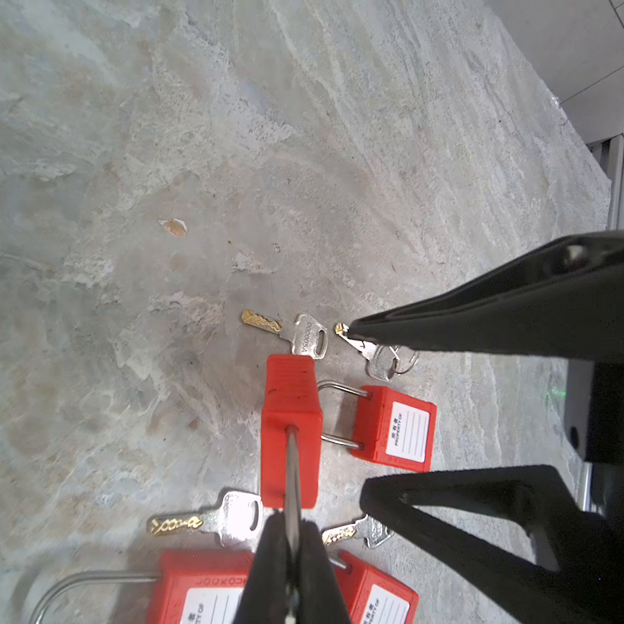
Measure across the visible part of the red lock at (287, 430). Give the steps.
True size ≈ 2.0 cm
Opposite edges: (261, 429), (320, 433)
Size in the image = √((320 - 261)² + (433 - 429)²) = 59 px
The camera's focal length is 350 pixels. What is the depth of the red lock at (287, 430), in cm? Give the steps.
Distance from the camera = focal length · true size / size in the image = 350 · 2.0 / 59 = 11.9 cm
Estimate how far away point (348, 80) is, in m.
0.230
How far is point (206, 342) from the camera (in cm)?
16.9
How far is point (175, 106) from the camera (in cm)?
17.2
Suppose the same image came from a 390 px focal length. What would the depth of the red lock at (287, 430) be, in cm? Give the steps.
Distance from the camera = focal length · true size / size in the image = 390 · 2.0 / 59 = 13.2 cm
